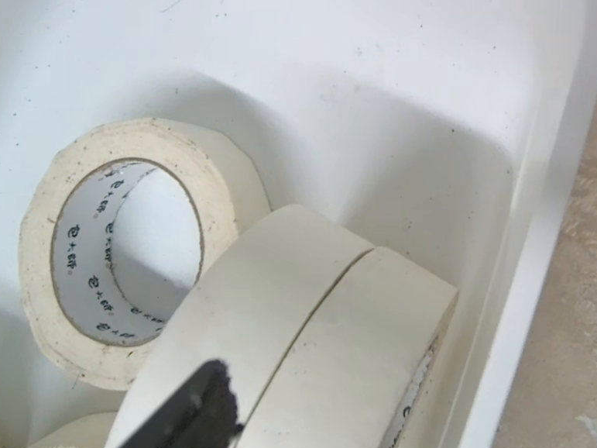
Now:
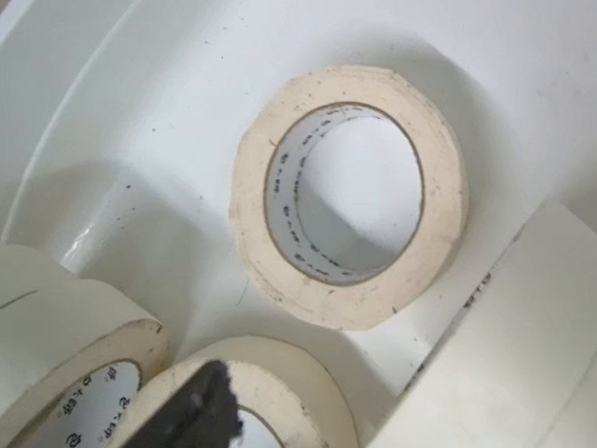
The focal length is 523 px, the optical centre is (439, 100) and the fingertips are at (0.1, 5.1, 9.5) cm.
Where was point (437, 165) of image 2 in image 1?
[209, 200]
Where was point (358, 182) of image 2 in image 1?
[166, 234]
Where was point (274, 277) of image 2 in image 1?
[74, 355]
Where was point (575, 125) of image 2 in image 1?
[361, 120]
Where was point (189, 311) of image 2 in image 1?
[30, 407]
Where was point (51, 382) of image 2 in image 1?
out of view
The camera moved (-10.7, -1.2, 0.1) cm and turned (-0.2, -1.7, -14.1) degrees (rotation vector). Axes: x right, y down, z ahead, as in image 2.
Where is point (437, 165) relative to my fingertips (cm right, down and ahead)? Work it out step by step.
Same point in image 1: (209, 200)
Lens distortion: small
Without the rotation = (209, 200) rotated by (0.2, 1.7, 14.1) degrees = (210, 140)
Shift in x = 210 - 437 = -227 px
Pixels from centre = 210 - 439 = -229 px
Depth = (focal length × move right - pixels from centre × move ahead) / shift = (523 × (-10.7) - (-229) × 0.1) / (-227) = (-5596.1 - (-22.9)) / (-227) = -5573.2 / (-227) = 24.6 cm
Right of the camera ≈ -0.1 cm
Down from the camera ≈ 2.9 cm
Offset = (right, down, depth) - fingertips = (-0.1, 2.9, 24.6) - (0.1, 5.1, 9.5) = (-0.2, -2.2, 15.1) cm
Between the fingers? no
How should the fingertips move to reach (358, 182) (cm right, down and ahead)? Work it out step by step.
Same point in image 1: (166, 234)
Lens distortion: small
Without the rotation = (166, 234) rotated by (0.2, 1.7, 14.1) degrees = (162, 163)
Shift in x = 162 - 358 = -196 px
Pixels from centre = 162 - 439 = -277 px
Depth = (focal length × move right - pixels from centre × move ahead) / shift = (523 × (-10.7) - (-277) × 0.1) / (-196) = (-5596.1 - (-27.7)) / (-196) = -5568.4 / (-196) = 28.4 cm
Right of the camera ≈ -4.4 cm
Down from the camera ≈ 4.2 cm
Offset = (right, down, depth) - fingertips = (-4.4, 4.2, 28.4) - (0.1, 5.1, 9.5) = (-4.5, -0.9, 18.9) cm
Between the fingers? no
